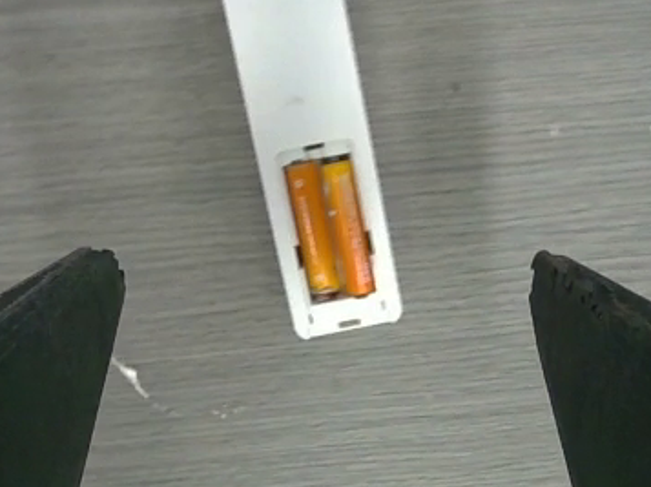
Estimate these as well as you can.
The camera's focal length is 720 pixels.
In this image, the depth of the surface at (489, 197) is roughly 239 mm.
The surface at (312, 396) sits 256 mm from the camera.
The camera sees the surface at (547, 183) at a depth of 238 mm.
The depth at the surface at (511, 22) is 225 mm.
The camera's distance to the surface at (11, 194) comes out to 237 mm.
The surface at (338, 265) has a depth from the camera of 224 mm.
